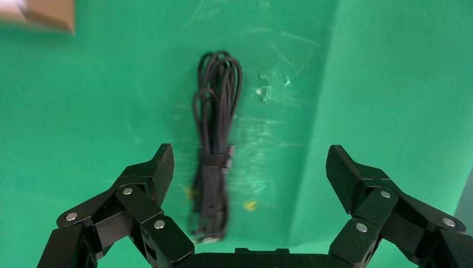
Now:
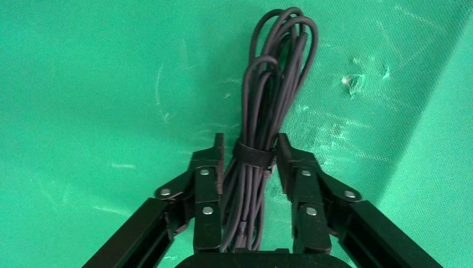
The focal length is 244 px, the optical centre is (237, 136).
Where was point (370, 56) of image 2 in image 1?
[272, 71]
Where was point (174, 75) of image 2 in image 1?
[135, 104]
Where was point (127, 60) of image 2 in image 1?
[100, 98]
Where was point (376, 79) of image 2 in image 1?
[280, 87]
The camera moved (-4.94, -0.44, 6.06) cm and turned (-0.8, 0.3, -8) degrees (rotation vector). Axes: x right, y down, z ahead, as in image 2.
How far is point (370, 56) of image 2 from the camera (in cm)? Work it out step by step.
Same point in image 1: (272, 71)
Lens distortion: small
Corrected for the turn = (272, 71) rotated by (0.8, -0.3, 8) degrees = (280, 73)
Disparity in x = 280 - 370 = -90 px
Pixels from centre = 280 - 237 = 43 px
Depth = (focal length × move right - pixels from centre × move ahead) / disparity = (244 × (-4.94) - 43 × 6.06) / (-90) = (-1205.36 - 260.58) / (-90) = -1465.94 / (-90) = 16.3 cm
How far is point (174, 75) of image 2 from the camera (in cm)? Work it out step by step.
Same point in image 1: (135, 104)
Lens distortion: small
Corrected for the turn = (135, 104) rotated by (0.8, -0.3, 8) degrees = (139, 86)
Disparity in x = 139 - 174 = -35 px
Pixels from centre = 139 - 237 = -98 px
Depth = (focal length × move right - pixels from centre × move ahead) / disparity = (244 × (-4.94) - (-98) × 6.06) / (-35) = (-1205.36 - (-593.88)) / (-35) = -611.48 / (-35) = 17.5 cm
